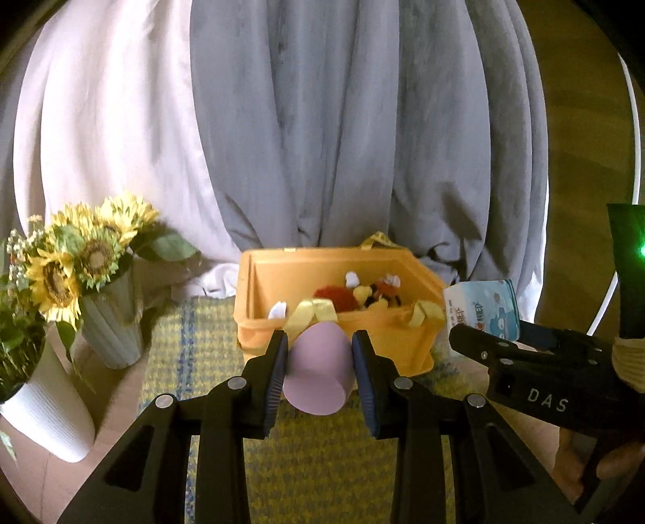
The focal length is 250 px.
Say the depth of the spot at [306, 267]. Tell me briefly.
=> Looking through the camera, the spot at [306, 267] is about 41.5 cm away.
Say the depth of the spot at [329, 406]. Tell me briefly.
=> Looking through the camera, the spot at [329, 406] is about 10.9 cm away.
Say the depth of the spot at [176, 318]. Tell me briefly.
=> Looking through the camera, the spot at [176, 318] is about 39.0 cm away.
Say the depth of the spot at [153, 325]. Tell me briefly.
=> Looking through the camera, the spot at [153, 325] is about 37.6 cm away.
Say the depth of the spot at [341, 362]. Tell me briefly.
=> Looking through the camera, the spot at [341, 362] is about 10.8 cm away.
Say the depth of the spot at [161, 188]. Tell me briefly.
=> Looking through the camera, the spot at [161, 188] is about 34.2 cm away.
